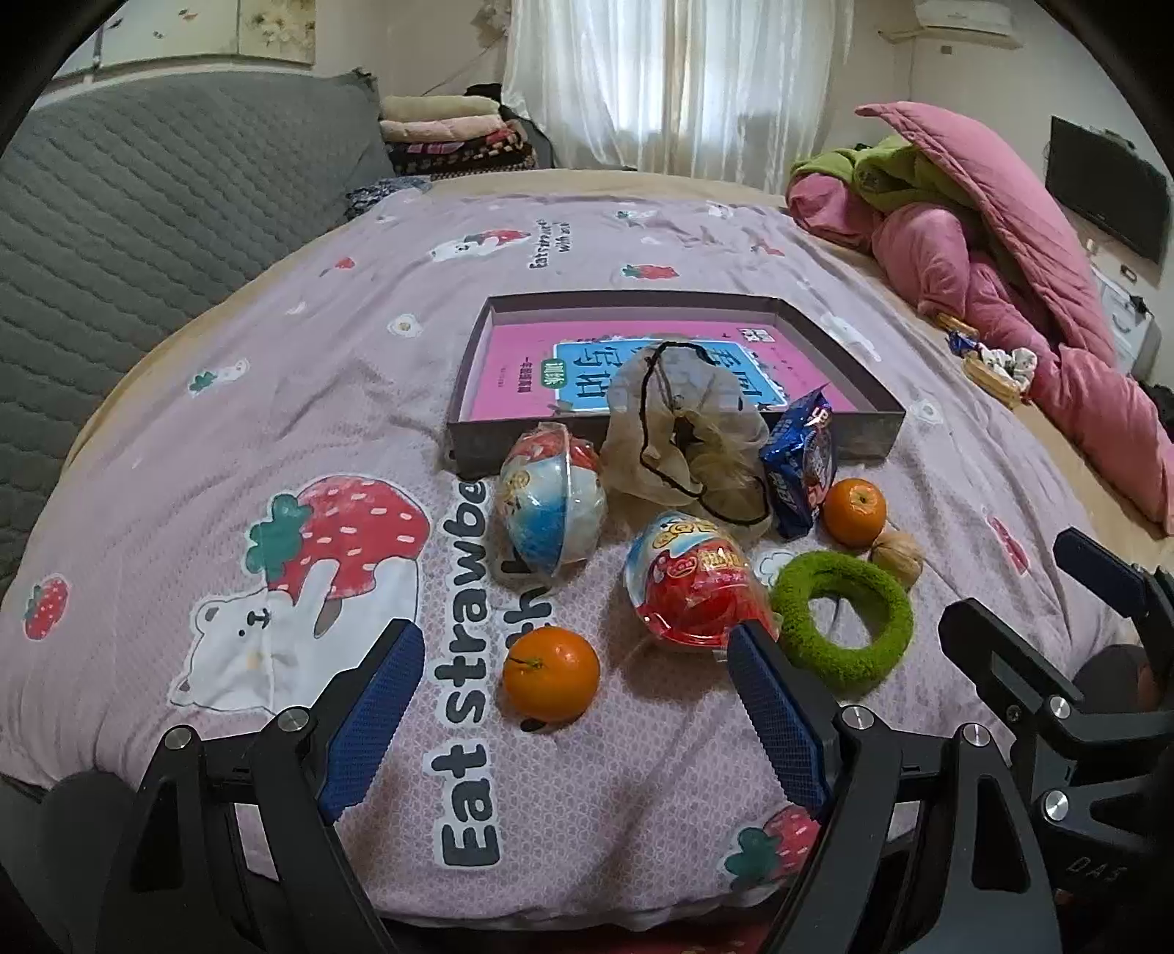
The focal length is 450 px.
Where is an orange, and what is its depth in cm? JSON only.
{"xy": [552, 667], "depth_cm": 16.1}
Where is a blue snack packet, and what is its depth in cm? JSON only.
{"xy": [797, 455], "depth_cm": 21.0}
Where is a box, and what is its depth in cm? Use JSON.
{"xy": [544, 356], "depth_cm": 36.1}
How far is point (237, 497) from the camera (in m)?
0.235
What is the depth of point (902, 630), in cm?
16.4
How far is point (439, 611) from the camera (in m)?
0.196
